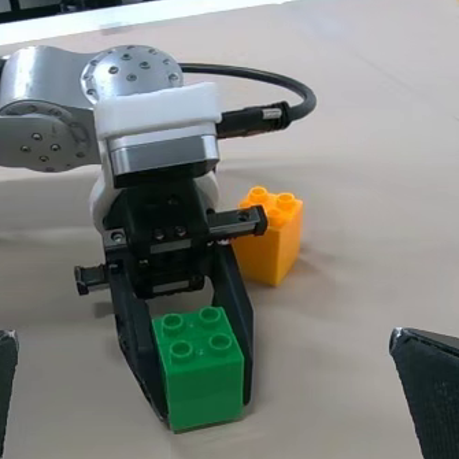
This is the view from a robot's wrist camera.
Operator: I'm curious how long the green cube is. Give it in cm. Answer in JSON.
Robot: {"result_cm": 4.6}
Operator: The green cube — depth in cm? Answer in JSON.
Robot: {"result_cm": 20.9}
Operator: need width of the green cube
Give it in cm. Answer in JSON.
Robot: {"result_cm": 3.0}
